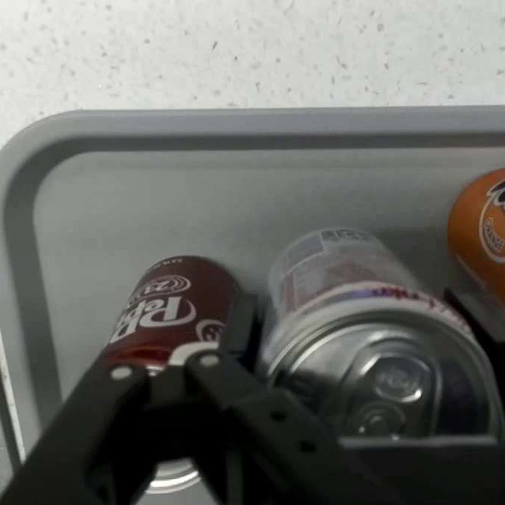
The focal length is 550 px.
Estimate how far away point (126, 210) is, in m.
0.271
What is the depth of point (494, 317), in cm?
14.7
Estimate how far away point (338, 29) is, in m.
0.238
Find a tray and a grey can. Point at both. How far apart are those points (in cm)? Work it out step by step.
Tray: at (124, 188), depth: about 26.7 cm
Grey can: at (372, 352), depth: about 11.8 cm
Gap in the image plane: about 10.5 cm
Depth gap = 26.7 - 11.8 = 14.9 cm
Total distance = sqrt(gap in the image plane^2 + depth gap^2) = sqrt(10.5^2 + 14.9^2) = 18.2 cm
